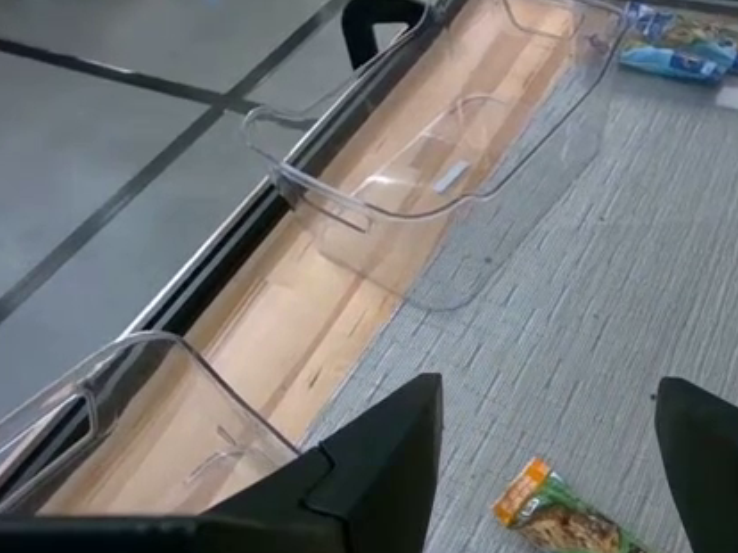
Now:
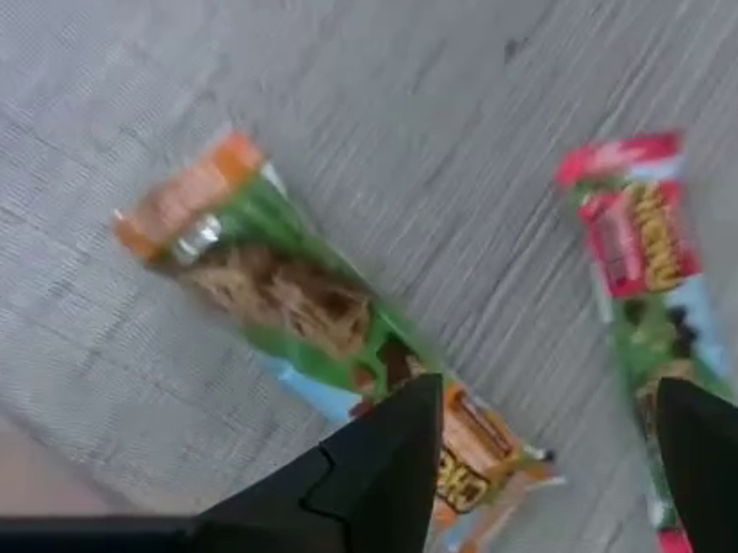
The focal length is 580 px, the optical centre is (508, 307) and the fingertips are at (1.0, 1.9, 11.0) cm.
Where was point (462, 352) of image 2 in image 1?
out of view
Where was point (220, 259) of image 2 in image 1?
[542, 516]
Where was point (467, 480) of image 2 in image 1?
out of view
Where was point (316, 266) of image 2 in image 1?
[586, 513]
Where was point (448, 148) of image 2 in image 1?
[635, 447]
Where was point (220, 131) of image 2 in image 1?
[529, 461]
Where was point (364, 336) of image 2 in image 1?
[618, 546]
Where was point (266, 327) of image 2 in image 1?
[568, 548]
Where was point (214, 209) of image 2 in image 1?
[534, 495]
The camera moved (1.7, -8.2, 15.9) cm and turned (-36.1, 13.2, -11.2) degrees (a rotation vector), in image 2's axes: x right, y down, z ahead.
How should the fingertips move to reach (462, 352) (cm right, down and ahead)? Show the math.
Match in image 1: out of view, so can't triangulate
Depth ~ 17.8 cm
Right of the camera = (x - centre x) * depth / focal length = (462 - 508) * 17.8 / 580 = -1.4 cm
Down from the camera = (y - centre y) * depth / focal length = (352 - 307) * 17.8 / 580 = 1.4 cm
From the fingertips = (right, down, depth) - fingertips = (-1.4, 1.4, 17.8) - (1.0, 1.9, 11.0) = (-2.4, -0.5, 6.8) cm
Would the fingertips close on that exact spot? no
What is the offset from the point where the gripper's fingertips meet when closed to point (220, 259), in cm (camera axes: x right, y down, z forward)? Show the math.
Match in image 1: (542, 516)
Lens distortion: small
Without the rotation = (542, 516) rotated by (36.1, -13.2, 11.2) degrees = (400, 127)
Parallax in x = 400 - 220 = 180 px
Pixels from centre = 400 - 508 = -108 px
Depth = (focal length * move right - pixels from centre * move ahead) / parallax = (580 * 1.7 - (-108) * 15.9) / 180 = (986 - (-1717.2)) / 180 = 2703.2 / 180 = 15.0 cm
Right of the camera = (x - centre x) * depth / focal length = (220 - 508) * 15.0 / 580 = -7.4 cm
Down from the camera = (y - centre y) * depth / focal length = (259 - 307) * 15.0 / 580 = -1.2 cm
From the fingertips = (right, down, depth) - fingertips = (-7.4, -1.2, 15.0) - (1.0, 1.9, 11.0) = (-8.4, -3.1, 4.0) cm
Would the fingertips close on that exact spot? no
